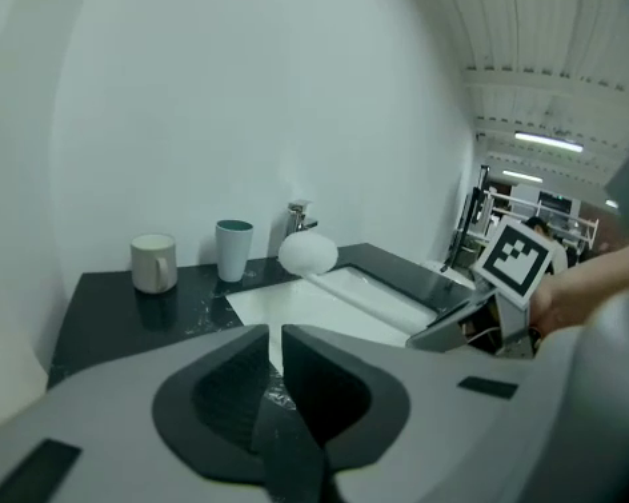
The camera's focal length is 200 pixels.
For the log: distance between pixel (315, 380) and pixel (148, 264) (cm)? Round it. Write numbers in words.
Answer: Forty-two centimetres.
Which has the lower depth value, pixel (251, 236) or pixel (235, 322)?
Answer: Pixel (235, 322).
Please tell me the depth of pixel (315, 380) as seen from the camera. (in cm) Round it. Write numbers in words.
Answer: Eight centimetres.
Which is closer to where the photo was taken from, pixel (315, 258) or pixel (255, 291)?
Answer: Pixel (315, 258).
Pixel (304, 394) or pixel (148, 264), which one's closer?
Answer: Pixel (304, 394).
